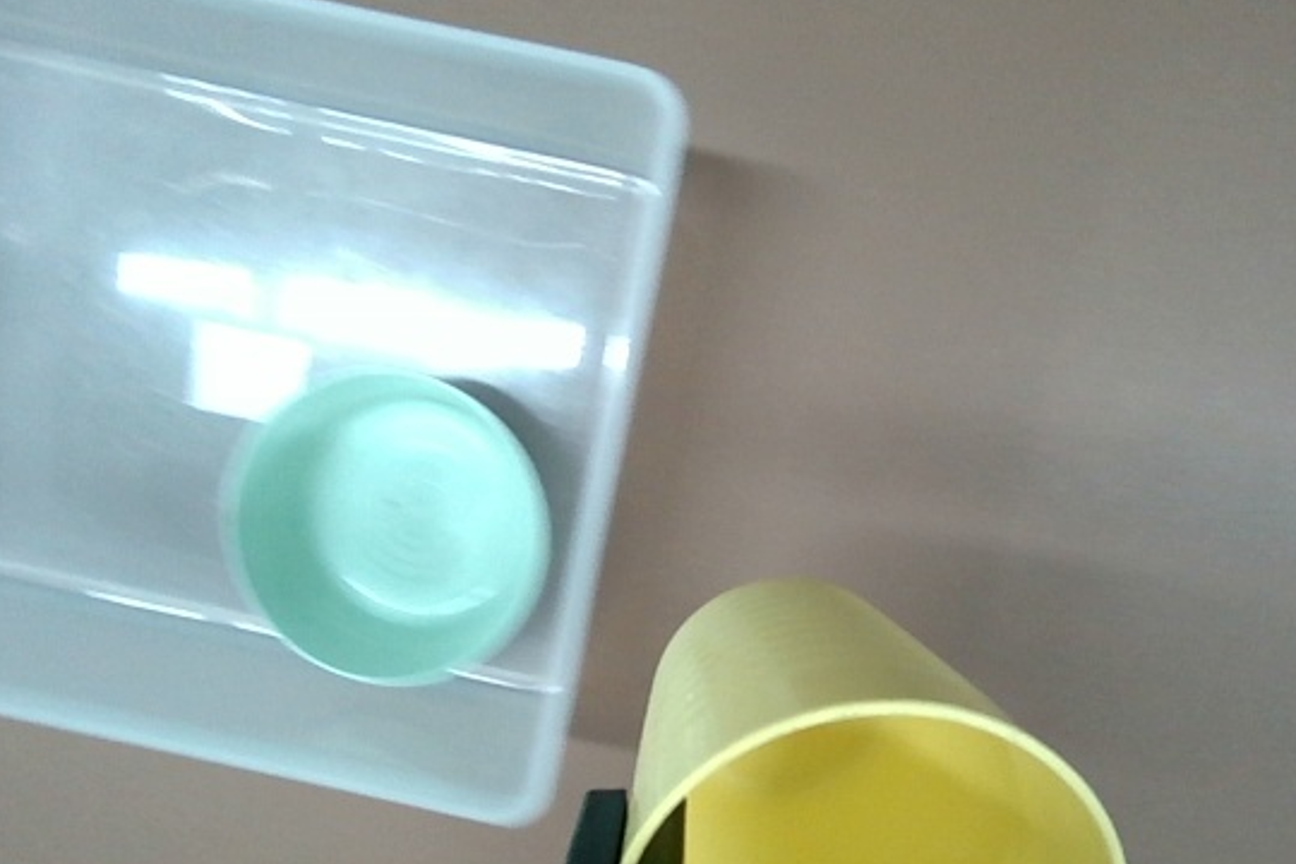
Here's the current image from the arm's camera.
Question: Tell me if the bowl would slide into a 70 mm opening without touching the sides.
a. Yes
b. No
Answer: b. No

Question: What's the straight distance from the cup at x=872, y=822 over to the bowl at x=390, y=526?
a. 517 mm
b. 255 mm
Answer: b. 255 mm

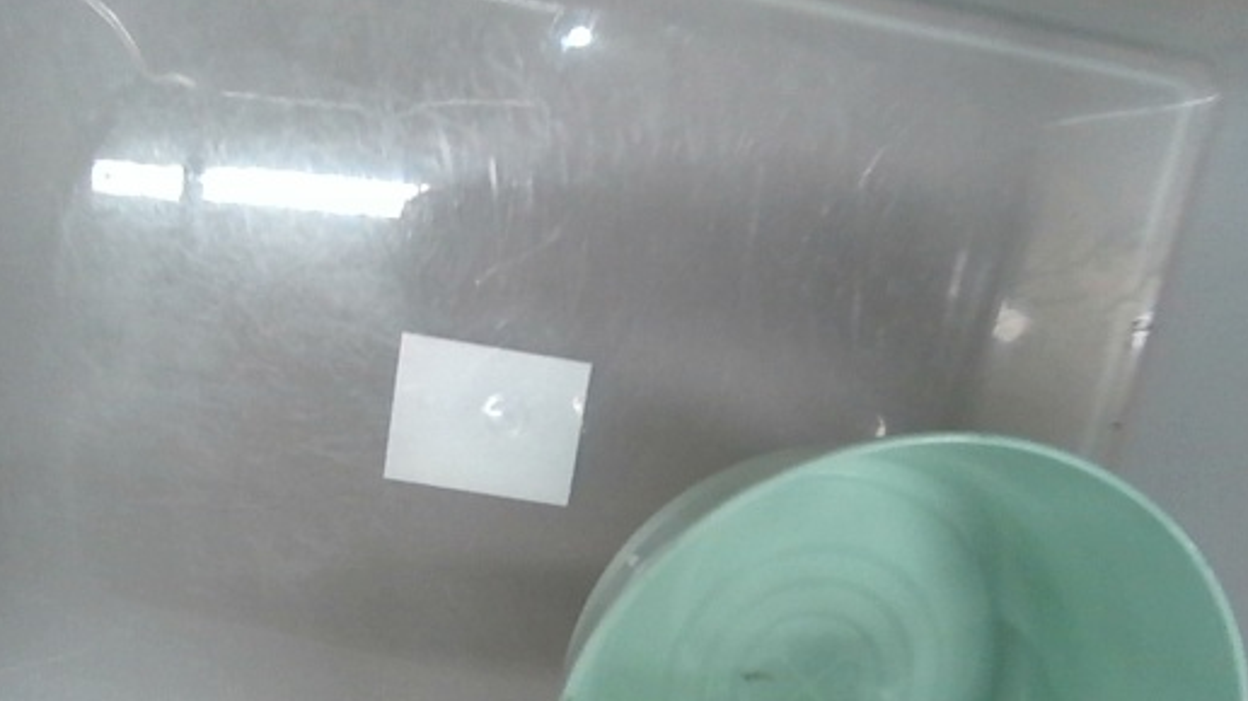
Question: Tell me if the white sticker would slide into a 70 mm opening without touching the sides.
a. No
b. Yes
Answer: b. Yes

